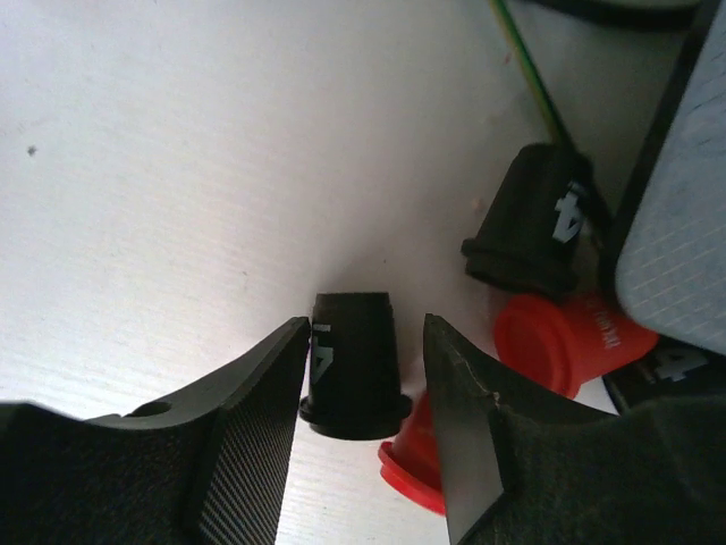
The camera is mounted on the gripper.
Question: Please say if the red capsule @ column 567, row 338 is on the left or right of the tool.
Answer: I'm going with right.

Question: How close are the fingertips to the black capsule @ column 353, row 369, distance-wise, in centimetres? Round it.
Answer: The gap is 2 cm.

